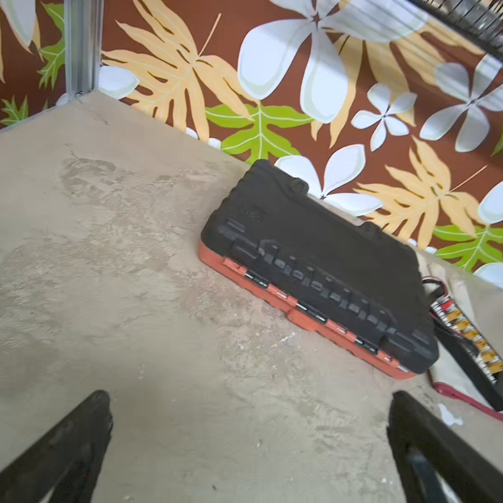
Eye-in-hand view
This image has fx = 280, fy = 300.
Sideways adjustment for the black case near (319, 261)?
[A] left 0.077 m [B] right 0.077 m
B
From the fingertips, how far forward (along the gripper axis) is the black case?
[A] 0.103 m [B] 0.197 m
B
